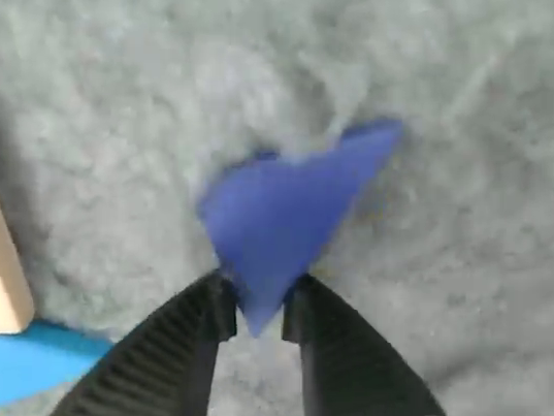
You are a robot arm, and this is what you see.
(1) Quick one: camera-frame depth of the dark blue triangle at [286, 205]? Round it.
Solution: 0.10 m
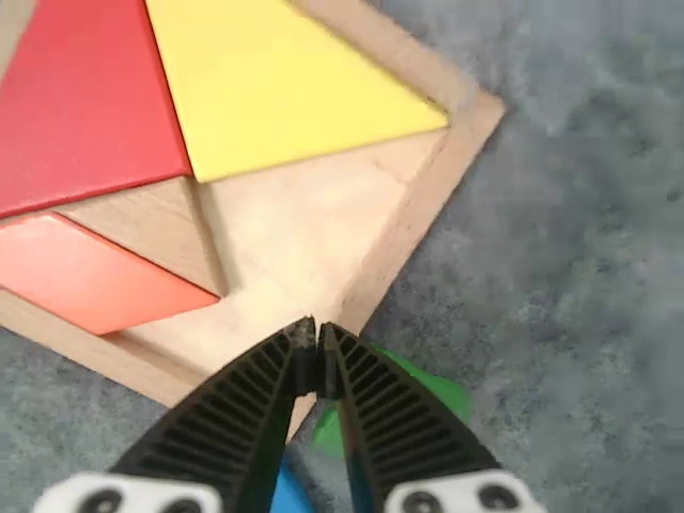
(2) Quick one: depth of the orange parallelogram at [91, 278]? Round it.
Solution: 0.13 m
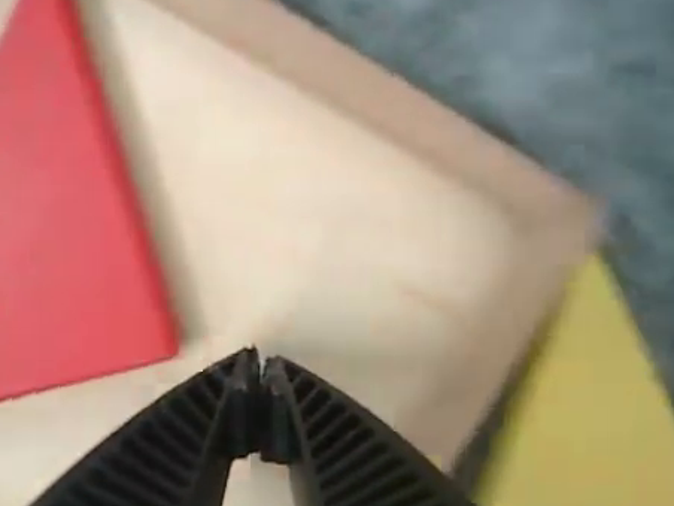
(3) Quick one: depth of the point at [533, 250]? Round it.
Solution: 0.13 m
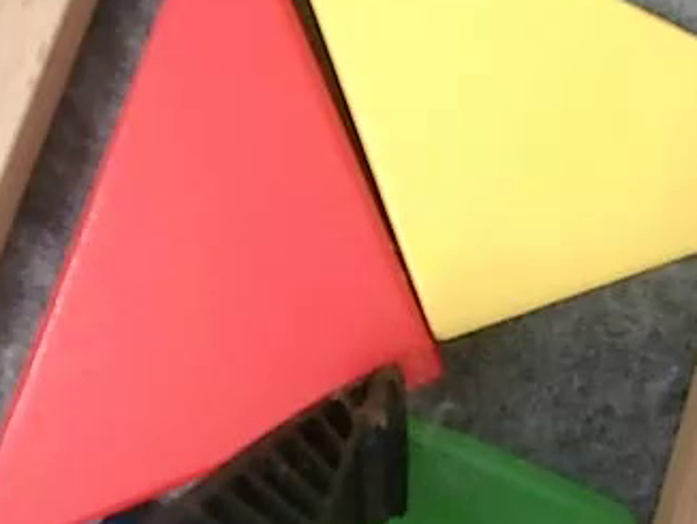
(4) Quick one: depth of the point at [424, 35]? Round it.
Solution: 0.12 m
